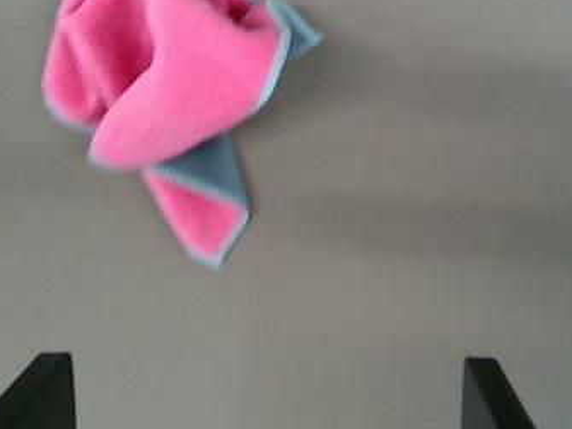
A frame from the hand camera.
Distance from the fingertips to the towel at (168, 52): 7.2 inches.
